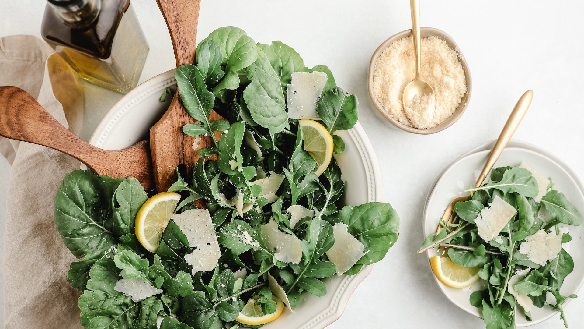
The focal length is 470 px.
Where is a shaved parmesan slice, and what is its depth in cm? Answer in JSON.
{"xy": [199, 239], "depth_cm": 37.5}
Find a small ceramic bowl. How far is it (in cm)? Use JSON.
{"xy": [460, 59], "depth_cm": 46.9}
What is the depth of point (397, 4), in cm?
50.1
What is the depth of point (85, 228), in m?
0.37
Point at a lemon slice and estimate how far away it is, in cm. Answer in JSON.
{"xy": [154, 219], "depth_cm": 37.5}
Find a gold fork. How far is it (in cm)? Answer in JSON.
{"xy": [489, 161], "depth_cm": 47.2}
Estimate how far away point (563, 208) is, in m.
0.47
